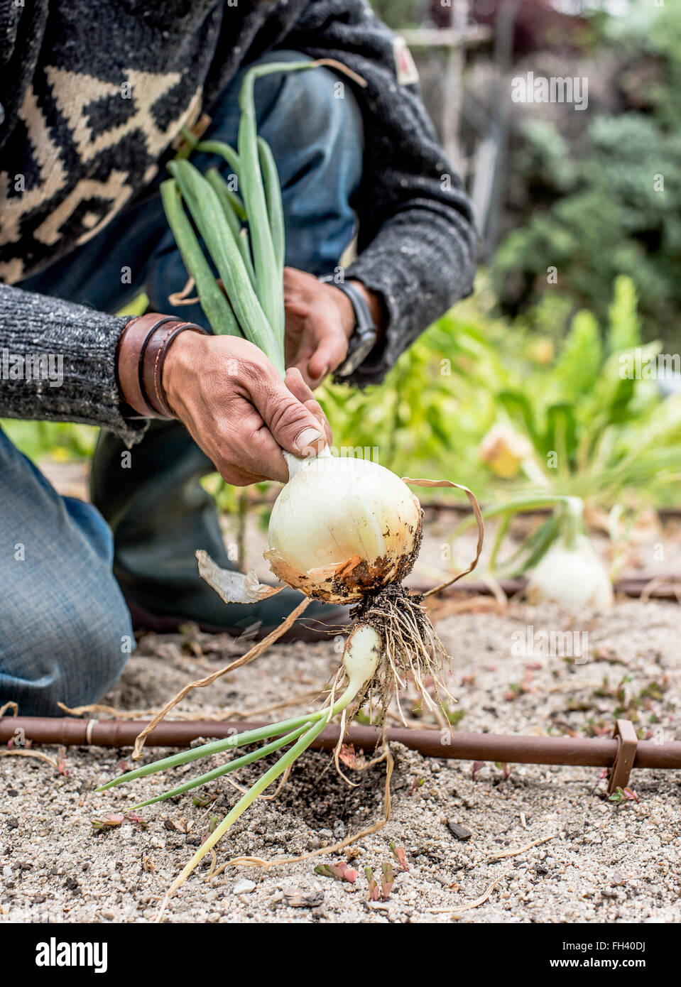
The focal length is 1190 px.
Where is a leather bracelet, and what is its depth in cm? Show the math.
Position in the image: (146, 361)
Opposite edges: (138, 414), (155, 312)
Size in the image = sqrt((155 - 138)^2 + (414 - 312)^2) = 103 px
True size: about 7.0 cm
Depth = focal length * true size / size in the image = 1190 * 7.0 / 103 = 80.9 cm
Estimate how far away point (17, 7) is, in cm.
80.5
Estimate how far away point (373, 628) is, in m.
0.81
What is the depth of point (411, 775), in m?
0.84
